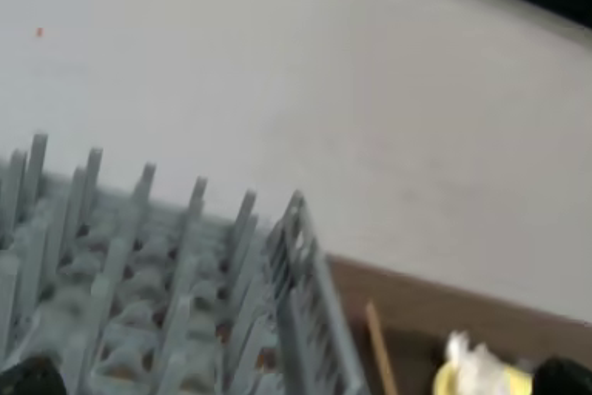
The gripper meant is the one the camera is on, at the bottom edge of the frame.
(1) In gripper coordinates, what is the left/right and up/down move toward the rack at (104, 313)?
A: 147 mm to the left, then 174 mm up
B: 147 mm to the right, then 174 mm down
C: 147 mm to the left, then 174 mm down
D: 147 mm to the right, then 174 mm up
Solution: C
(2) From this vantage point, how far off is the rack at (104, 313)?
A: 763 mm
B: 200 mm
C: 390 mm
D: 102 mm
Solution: C
